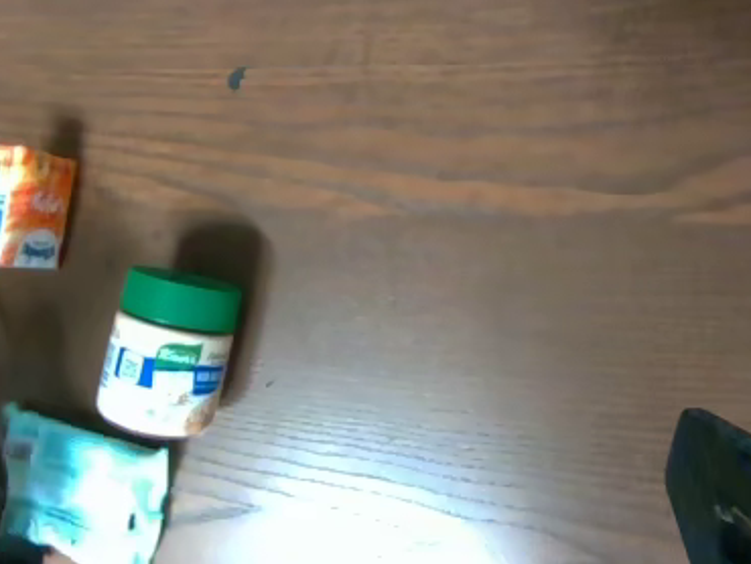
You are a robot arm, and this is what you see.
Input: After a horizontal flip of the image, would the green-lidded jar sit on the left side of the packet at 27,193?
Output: Yes.
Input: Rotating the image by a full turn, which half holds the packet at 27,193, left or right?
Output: Left.
